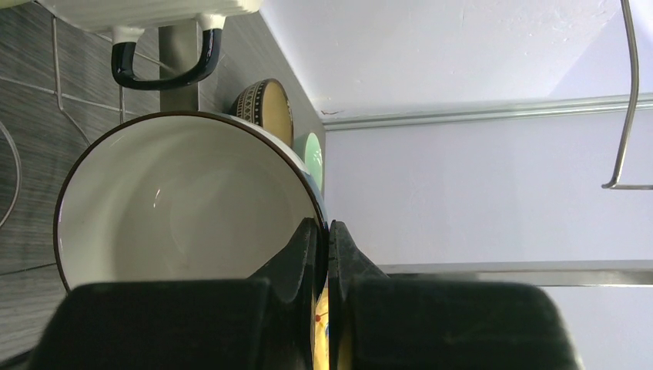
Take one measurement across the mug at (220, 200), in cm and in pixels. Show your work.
True size ≈ 11.5 cm
Edges: (57, 201), (322, 200)
Size in the image = sqrt((322 - 57)^2 + (201 - 200)^2) = 265 px
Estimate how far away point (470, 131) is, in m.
0.895
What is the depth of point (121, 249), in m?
0.166
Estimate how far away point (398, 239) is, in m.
0.870
